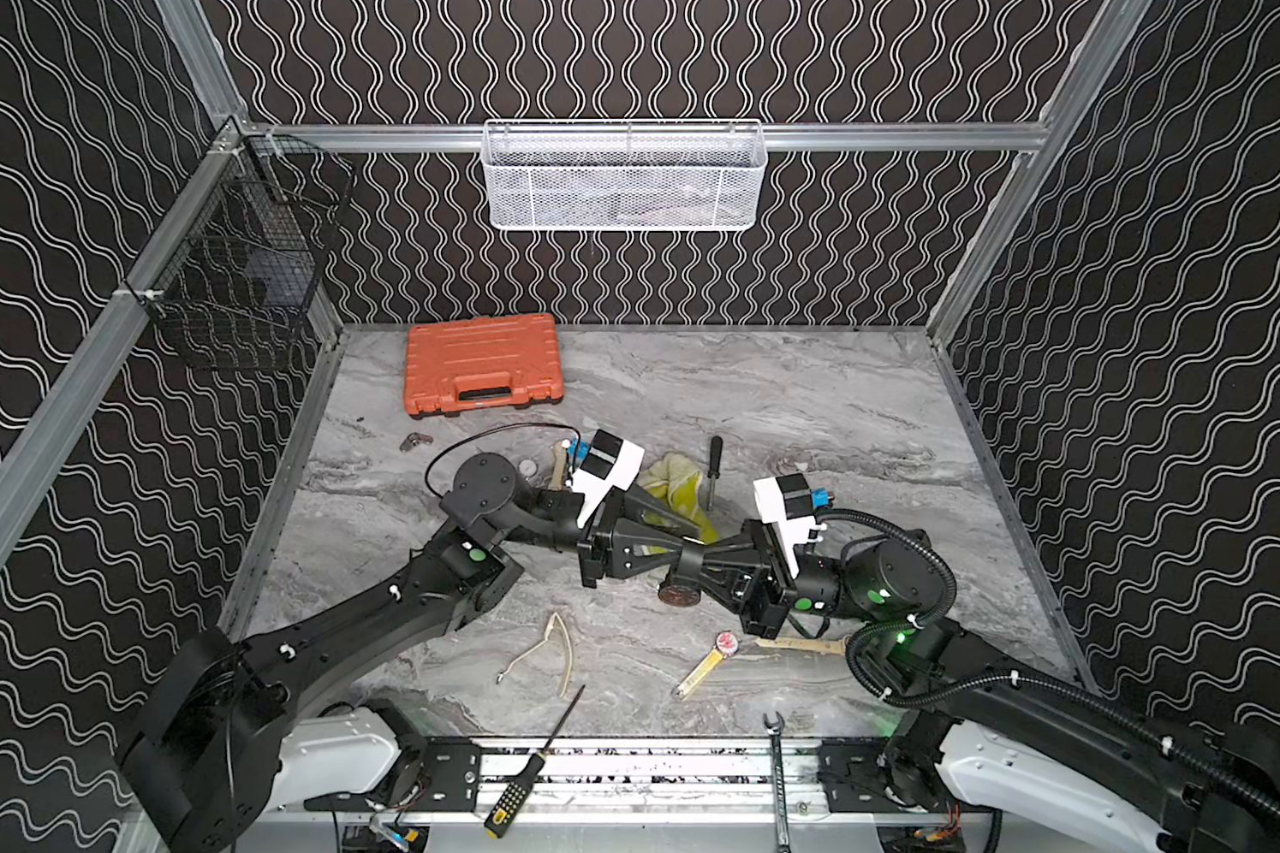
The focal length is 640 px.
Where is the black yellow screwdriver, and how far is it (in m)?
(509, 805), 0.722 m
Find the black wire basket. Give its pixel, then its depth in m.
(233, 279), 0.960 m
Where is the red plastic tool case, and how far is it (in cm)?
(512, 362), 112.7 cm
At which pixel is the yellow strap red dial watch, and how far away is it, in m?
(726, 643), 0.857 m
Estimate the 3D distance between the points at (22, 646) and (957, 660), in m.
0.86
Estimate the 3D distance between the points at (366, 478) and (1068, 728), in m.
0.93
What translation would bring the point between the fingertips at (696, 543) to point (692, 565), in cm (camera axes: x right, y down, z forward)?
-0.7, 1.5, -2.0
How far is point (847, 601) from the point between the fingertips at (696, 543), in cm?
15.2
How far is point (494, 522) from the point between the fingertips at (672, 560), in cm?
17.2
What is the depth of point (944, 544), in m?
0.95
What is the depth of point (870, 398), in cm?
114.0
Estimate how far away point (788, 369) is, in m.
1.18
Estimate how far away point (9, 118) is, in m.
0.58
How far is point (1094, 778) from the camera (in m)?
0.49
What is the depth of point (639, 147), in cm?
94.3
